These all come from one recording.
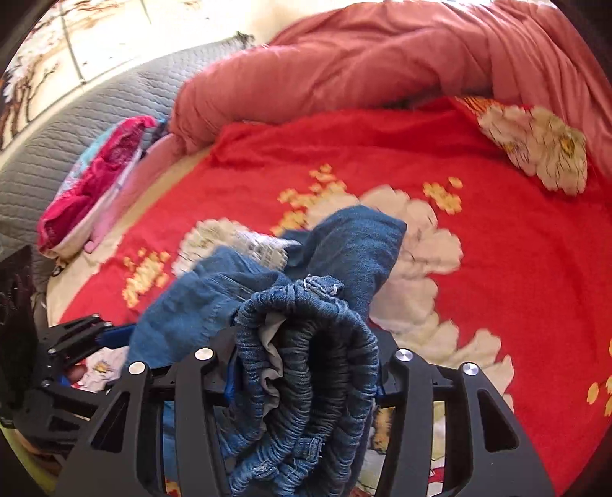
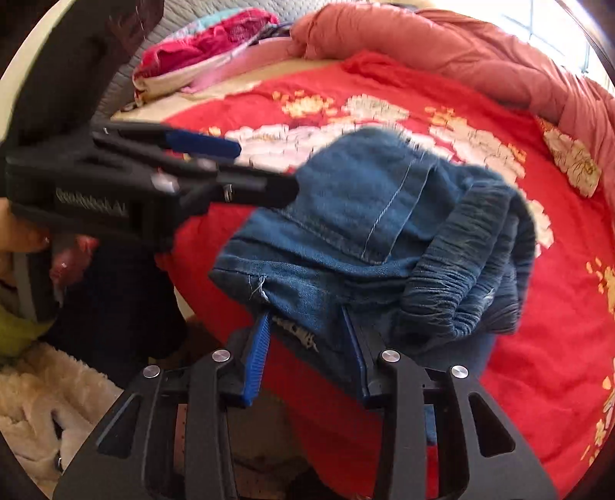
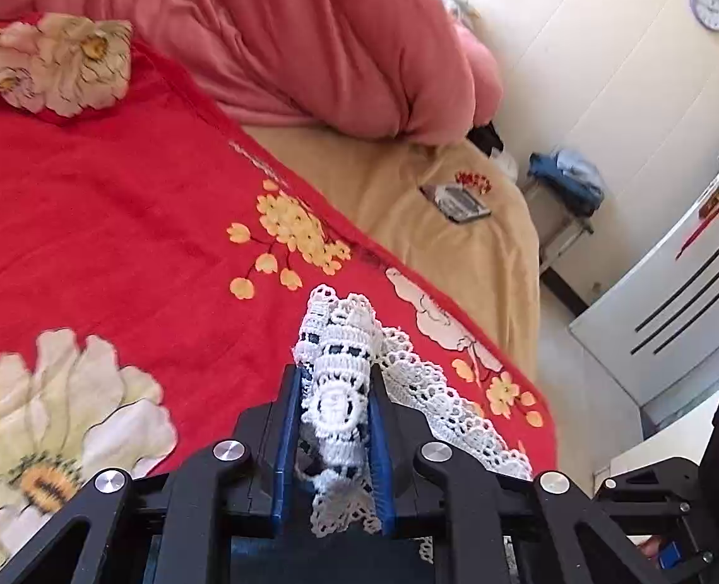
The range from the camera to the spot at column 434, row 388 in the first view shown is 2.4 inches.
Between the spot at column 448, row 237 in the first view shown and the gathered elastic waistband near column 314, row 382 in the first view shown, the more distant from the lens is the spot at column 448, row 237 in the first view shown.
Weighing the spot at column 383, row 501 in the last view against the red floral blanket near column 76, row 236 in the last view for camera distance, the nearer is the spot at column 383, row 501 in the last view.
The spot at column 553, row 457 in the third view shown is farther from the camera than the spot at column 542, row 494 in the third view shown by 7.8 inches.
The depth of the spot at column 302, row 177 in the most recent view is 14.8 inches.
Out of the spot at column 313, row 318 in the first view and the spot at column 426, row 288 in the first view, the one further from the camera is the spot at column 426, row 288 in the first view.
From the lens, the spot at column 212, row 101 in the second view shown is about 14.9 inches away.
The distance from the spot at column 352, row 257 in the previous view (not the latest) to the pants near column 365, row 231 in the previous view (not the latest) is 0.6 inches.
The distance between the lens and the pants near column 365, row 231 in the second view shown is 4.7 inches.
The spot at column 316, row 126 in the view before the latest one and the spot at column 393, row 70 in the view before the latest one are 14.6 inches apart.
